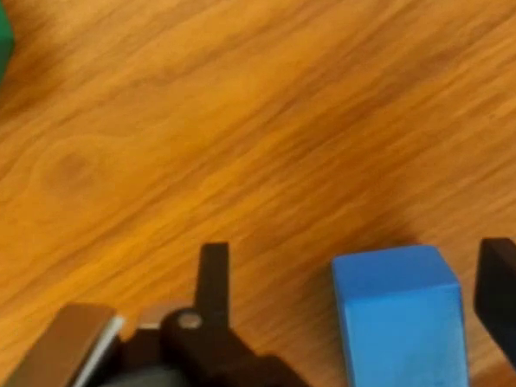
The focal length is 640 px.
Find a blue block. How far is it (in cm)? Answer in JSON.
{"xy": [405, 347], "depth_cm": 15.8}
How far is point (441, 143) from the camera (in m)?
0.189
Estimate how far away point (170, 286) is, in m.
0.207
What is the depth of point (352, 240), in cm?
19.9
